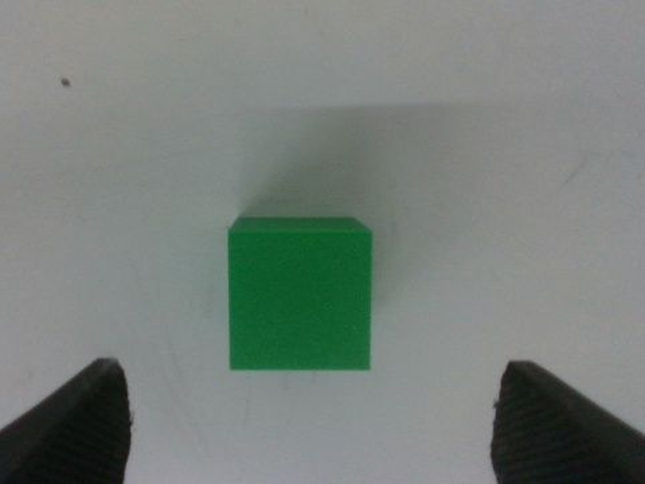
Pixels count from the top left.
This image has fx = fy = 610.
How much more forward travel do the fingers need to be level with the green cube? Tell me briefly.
8.3cm from the fingertips.

